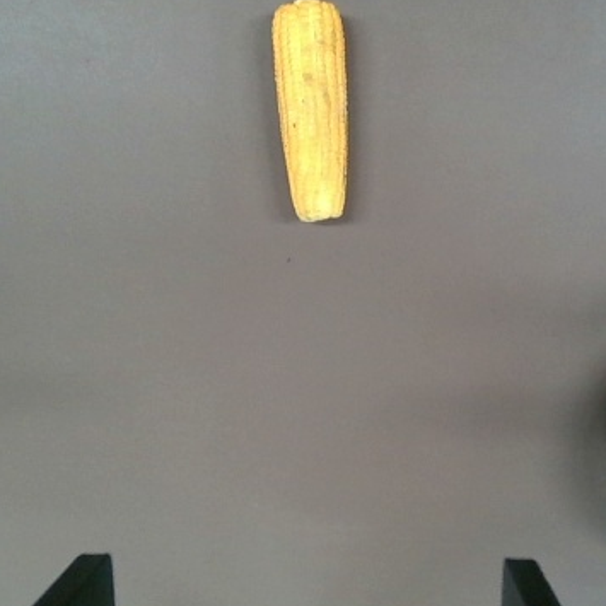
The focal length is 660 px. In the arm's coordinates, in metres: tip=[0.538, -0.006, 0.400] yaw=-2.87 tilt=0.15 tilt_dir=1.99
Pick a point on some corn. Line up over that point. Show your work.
Corn: pixel (309, 41)
Spot straight below the gripper: (329, 281)
Error right in the image ≈ -0.011 m
Error up in the image ≈ 0.178 m
Image right, in the arm's axes = (cos(yaw), sin(yaw)) = (cos(-2.87), sin(-2.87)) = (-0.963, -0.268)
Image up, in the arm's axes = (-sin(yaw), cos(yaw)) = (0.268, -0.963)
Move = error right * image right + error up * image up = -0.011 * (-0.963, -0.268) + 0.178 * (0.268, -0.963) = (0.058, -0.168) m
Goal = tip + move = (0.538, -0.006) + (0.058, -0.168) = (0.596, -0.174) m
Distance to move = sqrt(0.058^2 + (-0.168)^2) = 0.178 m
Lined up already (within 0.02 m)? 0.178 >= 0.02, so no
